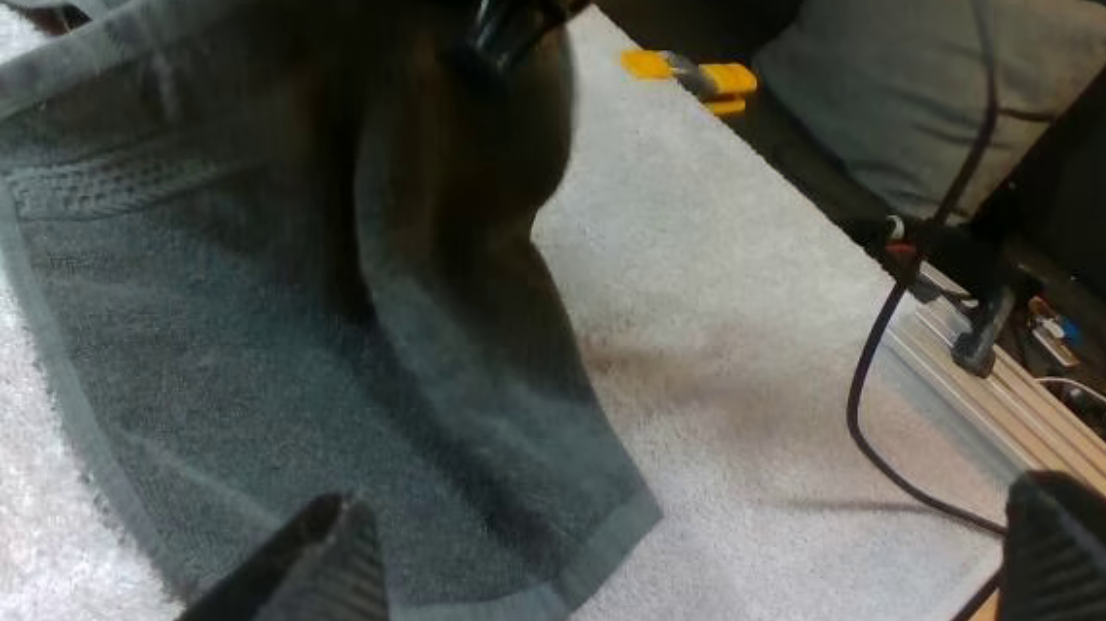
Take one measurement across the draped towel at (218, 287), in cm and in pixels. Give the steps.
Physical size ≈ 18.5 cm
Opposite edges: (30, 323), (530, 230)
Size in pixels = √((530 − 30)² + (323 − 230)²) = 509 px
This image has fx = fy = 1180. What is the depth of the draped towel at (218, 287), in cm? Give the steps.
Depth = focal length × physical size ÷ size in pixels = 1180 × 18.5 ÷ 509 = 42.9 cm
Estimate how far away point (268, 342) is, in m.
0.431
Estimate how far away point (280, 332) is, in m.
0.438
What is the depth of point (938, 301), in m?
0.614
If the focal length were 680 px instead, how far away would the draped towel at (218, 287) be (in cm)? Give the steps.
Depth = focal length × physical size ÷ size in pixels = 680 × 18.5 ÷ 509 = 24.7 cm
